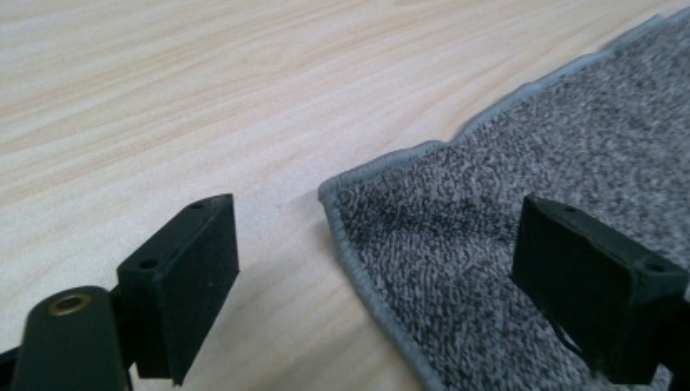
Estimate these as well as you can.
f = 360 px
Where along the depth axis is point <228, 154>, counting from the camera, in millimetres? Answer: 134 mm.
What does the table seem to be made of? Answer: It seems to be made of light wood or a wood-look laminate.
Let me know the depth of point <416, 129>. Give it in millimetres. Answer: 151 mm.
What is the true 3D distance from point <381, 59> to the cloth located at <533, 147>, in millimetres? Answer: 77 mm.
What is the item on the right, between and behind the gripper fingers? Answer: It is a speckled grey cloth or mat with a stitched edge.
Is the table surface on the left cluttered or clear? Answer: mostly clear
Estimate depth: the cloth located at <533, 147>. Give it in millimetres. Answer: 153 mm.
